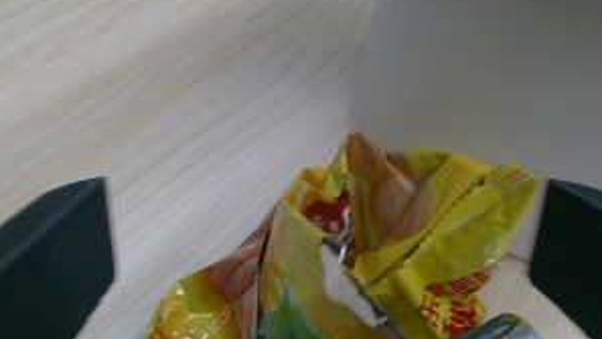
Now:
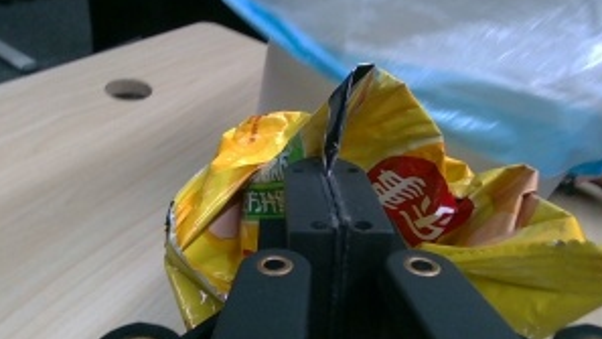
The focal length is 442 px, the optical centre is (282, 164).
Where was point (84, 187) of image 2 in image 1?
[159, 73]
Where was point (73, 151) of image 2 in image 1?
[150, 26]
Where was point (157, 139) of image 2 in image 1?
[250, 8]
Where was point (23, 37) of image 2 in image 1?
out of view
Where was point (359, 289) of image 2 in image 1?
moved
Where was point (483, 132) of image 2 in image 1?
moved
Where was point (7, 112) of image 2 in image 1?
out of view
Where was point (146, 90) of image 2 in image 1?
out of view
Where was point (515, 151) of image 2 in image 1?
moved
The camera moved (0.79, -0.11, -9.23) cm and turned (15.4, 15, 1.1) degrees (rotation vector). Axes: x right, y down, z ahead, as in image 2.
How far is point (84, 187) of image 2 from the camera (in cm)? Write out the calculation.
In image 1: (159, 73)
Lens distortion: small
With the camera's turn undone = (159, 73) rotated by (-15.4, -15, -1.1) degrees = (24, 194)
Parallax in x = 24 − 84 = -60 px
Pixels from centre = 24 − 282 = -258 px
Depth = (focal length × move right − pixels from centre × move ahead) ÷ parallax = (442 × 0.79 − (-258) × (-9.23)) ÷ (-60) = (349.18 − 2381.34) ÷ (-60) = -2032.16 ÷ (-60) = 33.9 cm
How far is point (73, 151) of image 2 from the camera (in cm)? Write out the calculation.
In image 1: (150, 26)
Lens distortion: small
With the camera's turn undone = (150, 26) rotated by (-15.4, -15, -1.1) degrees = (18, 145)
Parallax in x = 18 − 73 = -55 px
Pixels from centre = 18 − 282 = -264 px
Depth = (focal length × move right − pixels from centre × move ahead) ÷ parallax = (442 × 0.79 − (-264) × (-9.23)) ÷ (-55) = (349.18 − 2436.72) ÷ (-55) = -2087.54 ÷ (-55) = 38.0 cm
